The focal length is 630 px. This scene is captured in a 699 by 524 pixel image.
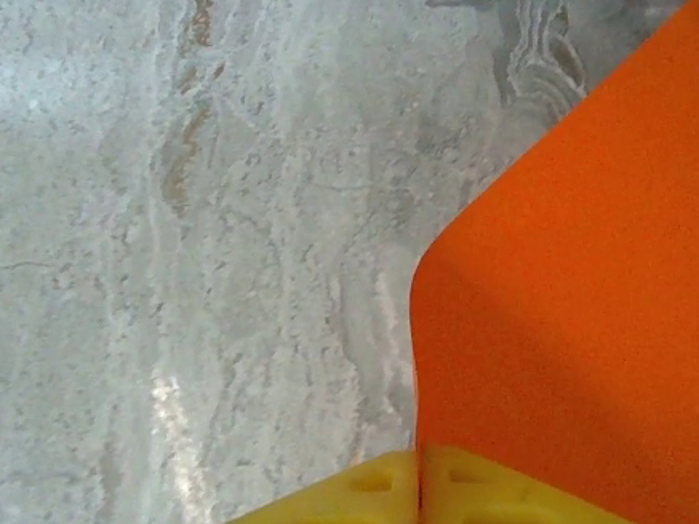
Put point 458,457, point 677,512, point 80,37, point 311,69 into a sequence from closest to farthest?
point 458,457 < point 677,512 < point 311,69 < point 80,37

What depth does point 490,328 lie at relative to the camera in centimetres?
12.8

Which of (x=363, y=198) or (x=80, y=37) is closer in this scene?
(x=363, y=198)

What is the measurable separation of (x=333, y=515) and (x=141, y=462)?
3.51 inches

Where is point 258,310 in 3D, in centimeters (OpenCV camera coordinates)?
(-2.1, 1.2, 15.3)

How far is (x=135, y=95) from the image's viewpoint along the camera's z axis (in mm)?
187

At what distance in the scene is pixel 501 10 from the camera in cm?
16.4

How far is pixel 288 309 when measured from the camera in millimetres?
151

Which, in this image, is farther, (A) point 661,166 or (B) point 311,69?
(B) point 311,69

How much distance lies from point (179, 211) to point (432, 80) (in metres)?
0.075

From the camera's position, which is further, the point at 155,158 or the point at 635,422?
the point at 155,158

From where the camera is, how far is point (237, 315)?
6.06 inches

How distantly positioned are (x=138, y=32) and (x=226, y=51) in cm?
3.3

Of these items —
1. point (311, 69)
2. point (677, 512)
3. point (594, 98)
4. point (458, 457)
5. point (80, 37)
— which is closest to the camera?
point (458, 457)

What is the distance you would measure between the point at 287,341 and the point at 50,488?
64mm

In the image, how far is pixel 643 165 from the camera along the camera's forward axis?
13.0 cm

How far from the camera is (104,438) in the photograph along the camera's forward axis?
15.2 centimetres

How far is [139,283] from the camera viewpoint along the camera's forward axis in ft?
0.540

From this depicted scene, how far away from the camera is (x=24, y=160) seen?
190mm

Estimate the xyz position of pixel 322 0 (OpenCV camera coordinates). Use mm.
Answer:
(-8, -76, 181)

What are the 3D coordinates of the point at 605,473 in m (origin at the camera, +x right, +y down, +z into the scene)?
(0.048, 0.040, 0.114)

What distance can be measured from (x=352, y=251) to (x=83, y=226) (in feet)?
0.251
